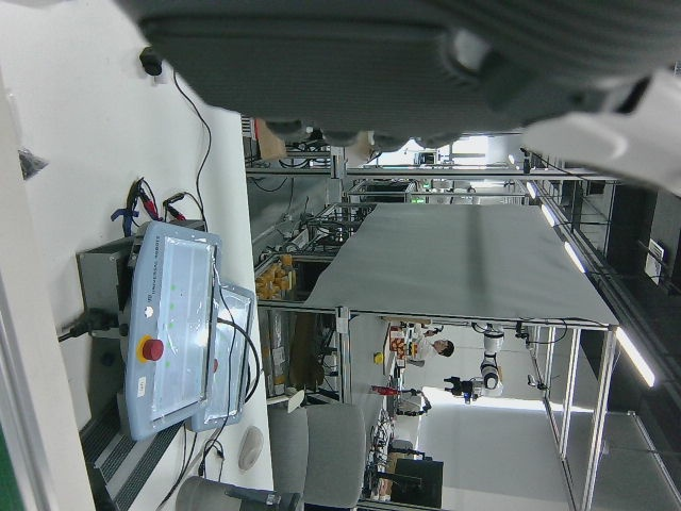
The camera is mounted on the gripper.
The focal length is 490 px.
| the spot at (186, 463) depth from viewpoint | 947 mm |
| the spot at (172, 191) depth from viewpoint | 879 mm |
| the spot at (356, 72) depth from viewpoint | 86 mm |
